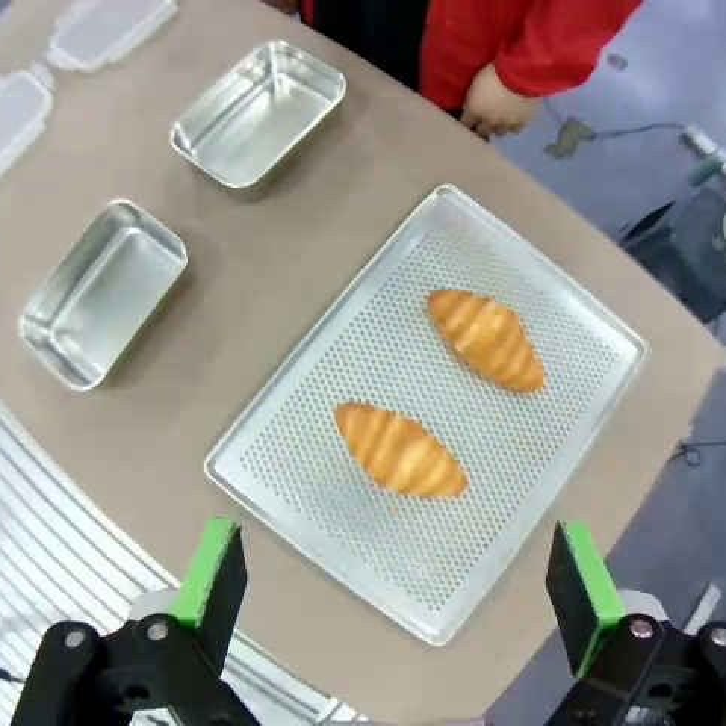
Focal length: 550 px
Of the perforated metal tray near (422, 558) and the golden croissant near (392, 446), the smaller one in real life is the golden croissant.
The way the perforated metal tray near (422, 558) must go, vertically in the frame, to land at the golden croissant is up.
